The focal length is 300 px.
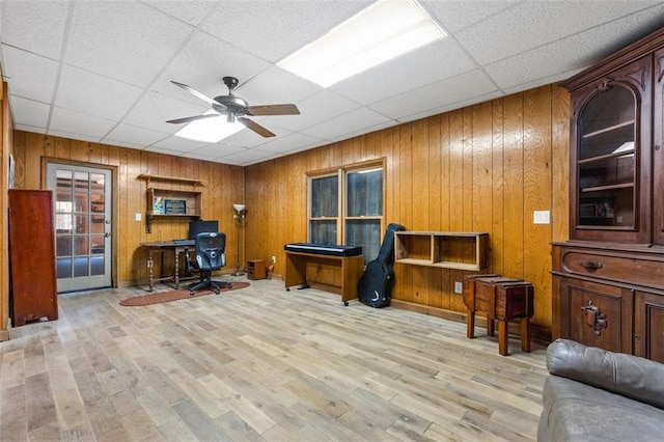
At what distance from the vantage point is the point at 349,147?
4785mm

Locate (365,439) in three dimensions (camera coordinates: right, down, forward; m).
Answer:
(0.18, 1.14, 1.57)

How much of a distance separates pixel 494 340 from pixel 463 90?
8.13 feet

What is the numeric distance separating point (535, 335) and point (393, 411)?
1951mm

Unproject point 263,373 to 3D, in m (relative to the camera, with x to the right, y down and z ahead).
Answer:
(-0.52, 1.15, 2.28)

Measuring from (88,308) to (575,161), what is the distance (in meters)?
5.65

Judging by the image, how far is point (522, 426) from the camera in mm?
1657

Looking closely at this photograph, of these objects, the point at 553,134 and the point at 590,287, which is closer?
the point at 590,287

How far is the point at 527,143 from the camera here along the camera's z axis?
9.97 ft

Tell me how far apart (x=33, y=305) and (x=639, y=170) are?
5764mm

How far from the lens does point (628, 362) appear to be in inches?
47.8

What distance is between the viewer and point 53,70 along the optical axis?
8.59 feet

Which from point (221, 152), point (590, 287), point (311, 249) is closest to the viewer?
point (590, 287)

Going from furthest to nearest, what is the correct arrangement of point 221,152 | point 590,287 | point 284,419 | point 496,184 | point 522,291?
point 221,152
point 496,184
point 522,291
point 590,287
point 284,419

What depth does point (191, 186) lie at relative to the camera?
6.20m

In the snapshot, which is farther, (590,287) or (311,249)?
(311,249)

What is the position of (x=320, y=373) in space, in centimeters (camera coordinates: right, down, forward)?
(-9, 115, 228)

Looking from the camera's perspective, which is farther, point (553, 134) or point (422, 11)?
point (553, 134)

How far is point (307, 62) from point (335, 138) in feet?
7.33

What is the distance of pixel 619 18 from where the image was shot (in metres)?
1.95

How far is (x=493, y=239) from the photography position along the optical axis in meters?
3.29

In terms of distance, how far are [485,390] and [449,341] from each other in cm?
85

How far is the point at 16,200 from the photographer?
11.1ft
